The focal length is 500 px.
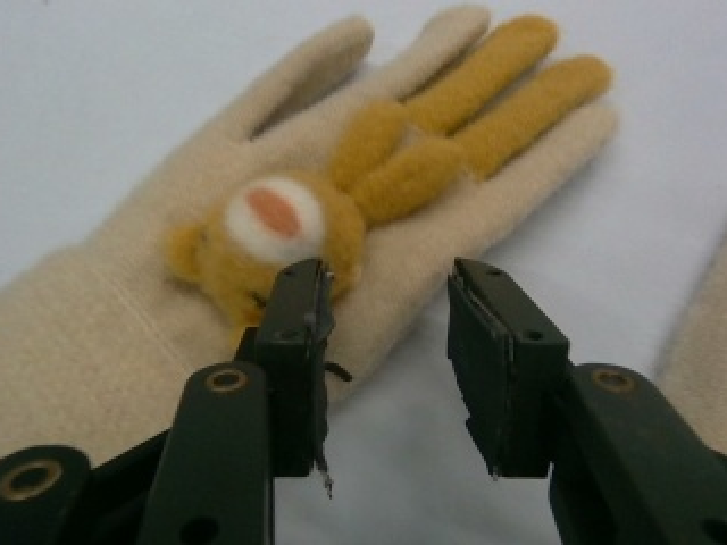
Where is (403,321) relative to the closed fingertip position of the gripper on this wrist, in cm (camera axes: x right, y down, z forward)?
(0.4, 0.5, 0.4)

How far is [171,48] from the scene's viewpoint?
0.182 meters

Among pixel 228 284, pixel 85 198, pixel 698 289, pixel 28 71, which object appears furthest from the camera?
pixel 28 71

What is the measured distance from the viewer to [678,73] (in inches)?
6.40

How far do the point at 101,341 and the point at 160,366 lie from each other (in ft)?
0.080

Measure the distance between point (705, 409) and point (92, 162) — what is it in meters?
0.179

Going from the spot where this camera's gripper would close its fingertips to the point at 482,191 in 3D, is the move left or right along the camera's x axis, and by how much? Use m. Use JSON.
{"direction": "right", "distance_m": 0.026}

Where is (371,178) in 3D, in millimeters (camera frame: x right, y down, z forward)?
(2, -24, 127)

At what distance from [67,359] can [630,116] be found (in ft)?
0.555

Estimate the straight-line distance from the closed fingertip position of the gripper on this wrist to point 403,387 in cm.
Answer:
2.2

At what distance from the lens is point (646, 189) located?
0.465 ft

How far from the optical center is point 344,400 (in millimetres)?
115

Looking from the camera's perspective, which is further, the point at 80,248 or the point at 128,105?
the point at 128,105

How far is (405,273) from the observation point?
11.0cm

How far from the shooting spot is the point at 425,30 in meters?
0.157

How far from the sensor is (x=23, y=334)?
107 millimetres

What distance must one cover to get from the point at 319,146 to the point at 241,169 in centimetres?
2.2

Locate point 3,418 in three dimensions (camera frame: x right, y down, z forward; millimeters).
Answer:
(-72, 29, 96)

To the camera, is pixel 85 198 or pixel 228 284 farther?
pixel 85 198

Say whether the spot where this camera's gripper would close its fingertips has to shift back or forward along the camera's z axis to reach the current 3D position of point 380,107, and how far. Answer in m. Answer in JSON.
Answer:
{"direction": "forward", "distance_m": 0.022}

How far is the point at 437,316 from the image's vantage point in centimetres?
11.6

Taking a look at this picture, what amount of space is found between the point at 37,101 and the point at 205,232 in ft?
0.363

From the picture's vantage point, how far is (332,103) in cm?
14.1

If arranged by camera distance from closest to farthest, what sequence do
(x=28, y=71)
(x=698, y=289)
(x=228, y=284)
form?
(x=228, y=284) → (x=698, y=289) → (x=28, y=71)

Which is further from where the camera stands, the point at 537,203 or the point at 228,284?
the point at 537,203

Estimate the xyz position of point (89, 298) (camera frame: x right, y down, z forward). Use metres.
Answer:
(-0.063, 0.006, 0.111)

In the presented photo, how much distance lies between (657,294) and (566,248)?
24 millimetres
